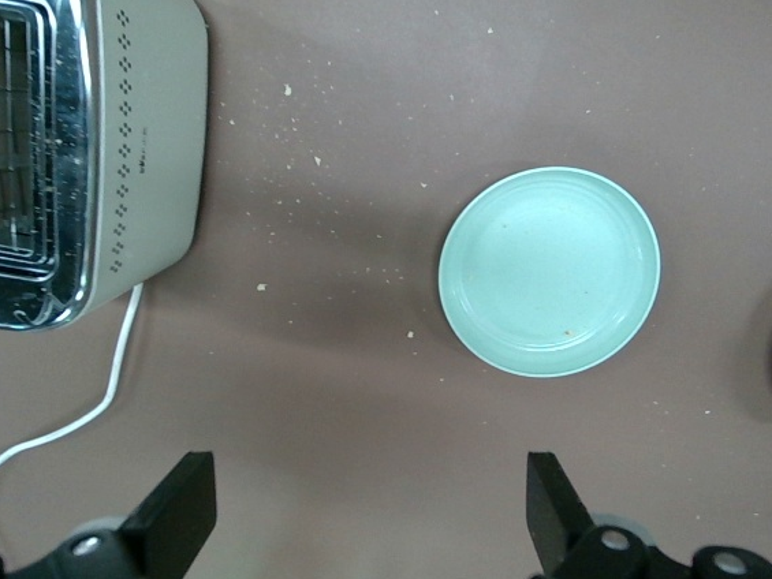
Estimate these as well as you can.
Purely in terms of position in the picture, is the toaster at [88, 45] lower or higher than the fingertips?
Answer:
In the picture, the toaster at [88, 45] appears higher than the fingertips.
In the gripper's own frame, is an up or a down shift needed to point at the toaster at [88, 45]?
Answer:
For pointing at the toaster at [88, 45], the required vertical shift in the gripper's frame is up.
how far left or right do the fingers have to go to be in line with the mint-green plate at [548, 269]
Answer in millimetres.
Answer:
Approximately 142 millimetres right.
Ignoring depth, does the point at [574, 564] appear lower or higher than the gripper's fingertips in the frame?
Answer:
The point at [574, 564] is lower in the frame.
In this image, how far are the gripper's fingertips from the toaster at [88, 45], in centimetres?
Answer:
The fingertips are 27.6 centimetres from the toaster at [88, 45].
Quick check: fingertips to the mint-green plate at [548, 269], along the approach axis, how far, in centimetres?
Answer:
Close to 33.4 centimetres.
